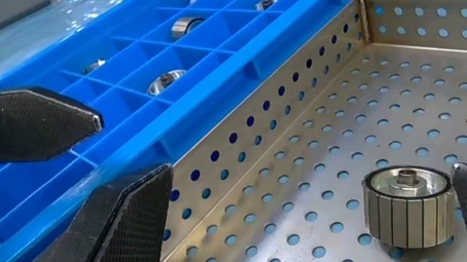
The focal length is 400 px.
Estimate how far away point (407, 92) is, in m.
0.242
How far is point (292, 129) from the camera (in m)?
0.251
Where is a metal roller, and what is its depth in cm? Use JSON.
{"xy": [409, 200], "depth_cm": 14.7}
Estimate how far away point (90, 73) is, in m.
0.325
